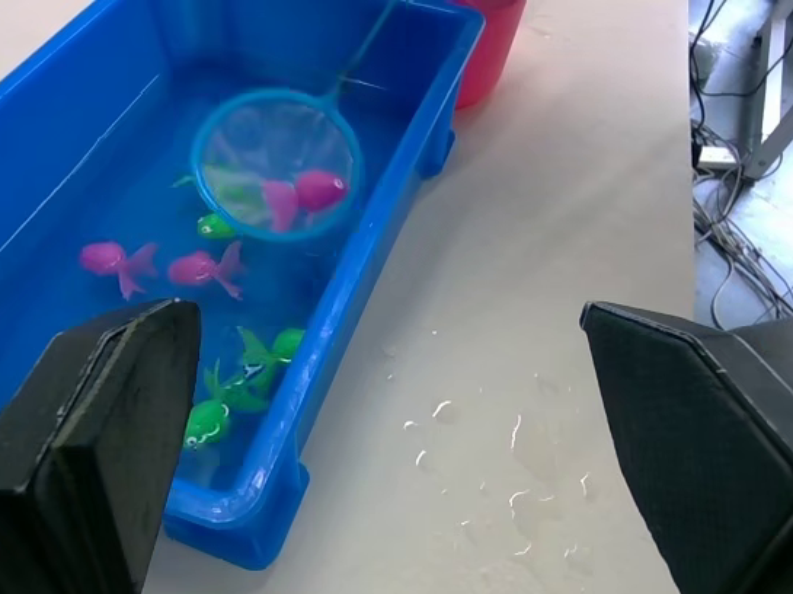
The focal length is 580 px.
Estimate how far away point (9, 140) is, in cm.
24.3
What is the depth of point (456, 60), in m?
0.28
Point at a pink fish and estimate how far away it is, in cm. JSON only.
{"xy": [102, 258], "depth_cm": 25.9}
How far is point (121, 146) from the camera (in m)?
0.30
